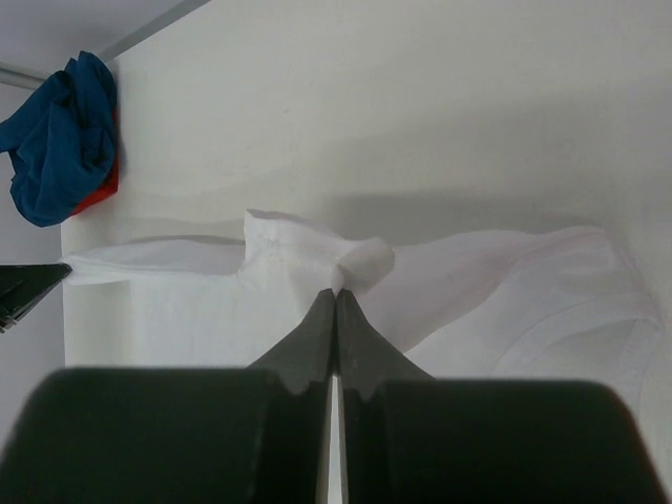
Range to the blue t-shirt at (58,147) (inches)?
20.6
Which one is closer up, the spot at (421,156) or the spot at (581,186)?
spot at (581,186)
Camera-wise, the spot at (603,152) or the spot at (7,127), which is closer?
spot at (603,152)
